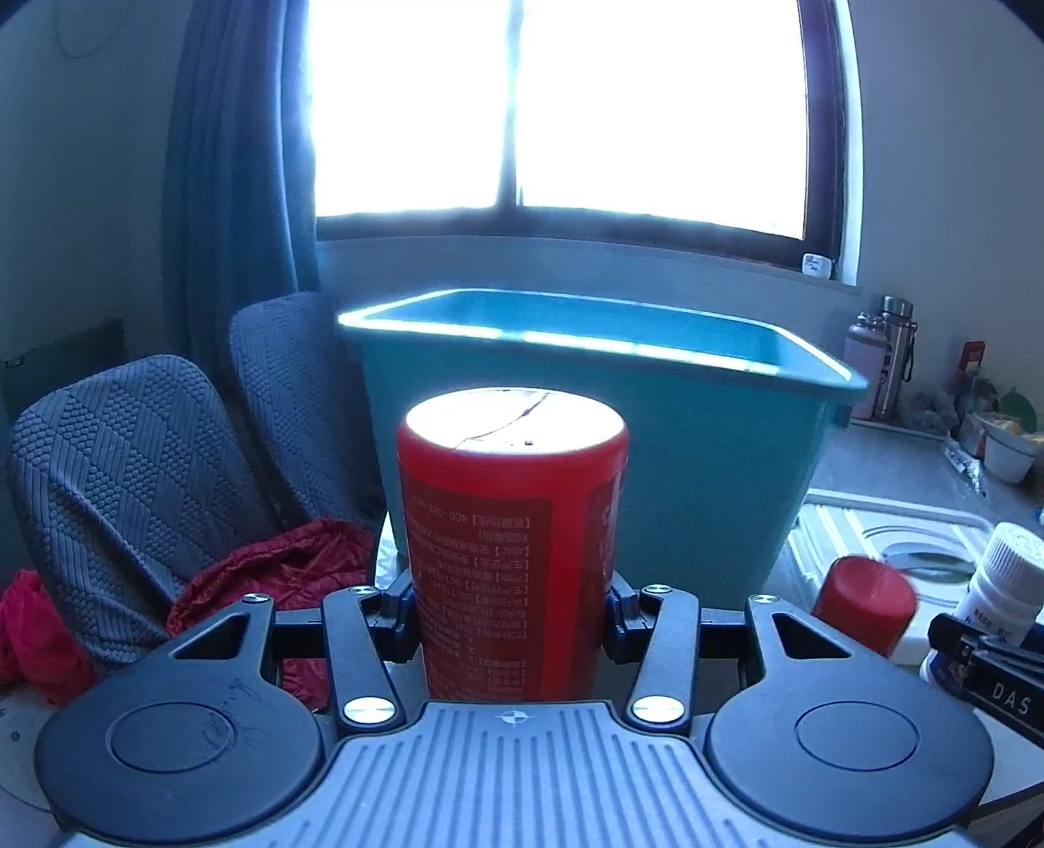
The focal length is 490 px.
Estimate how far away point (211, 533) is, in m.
0.613
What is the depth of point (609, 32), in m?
0.790
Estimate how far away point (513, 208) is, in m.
0.965
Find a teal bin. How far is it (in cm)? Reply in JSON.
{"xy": [686, 449], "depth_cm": 24.8}
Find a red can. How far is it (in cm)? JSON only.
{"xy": [513, 541], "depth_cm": 8.8}
